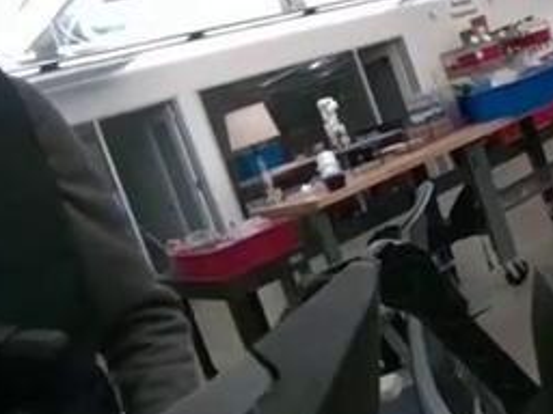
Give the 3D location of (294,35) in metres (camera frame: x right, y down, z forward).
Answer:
(0.149, -1.284, 5.248)

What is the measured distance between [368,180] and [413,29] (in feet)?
7.530

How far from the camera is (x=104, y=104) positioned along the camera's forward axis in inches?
198.26

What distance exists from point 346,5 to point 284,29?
1.694 feet

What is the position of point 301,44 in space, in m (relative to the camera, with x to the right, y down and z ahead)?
(0.197, -1.223, 5.259)

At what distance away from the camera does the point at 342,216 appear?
3567 mm

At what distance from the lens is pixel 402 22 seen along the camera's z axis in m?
5.261

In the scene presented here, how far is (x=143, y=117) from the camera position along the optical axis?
5080mm

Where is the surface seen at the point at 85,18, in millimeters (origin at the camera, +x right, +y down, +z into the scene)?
(-1244, -1264, 4898)

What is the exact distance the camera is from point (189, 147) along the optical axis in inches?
201.59

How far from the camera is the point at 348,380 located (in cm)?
7.7

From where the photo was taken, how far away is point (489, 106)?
4099 mm

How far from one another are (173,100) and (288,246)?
215.0cm

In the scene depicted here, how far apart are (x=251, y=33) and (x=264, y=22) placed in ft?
0.424

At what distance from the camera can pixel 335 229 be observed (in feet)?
11.567

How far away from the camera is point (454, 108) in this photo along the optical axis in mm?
4325
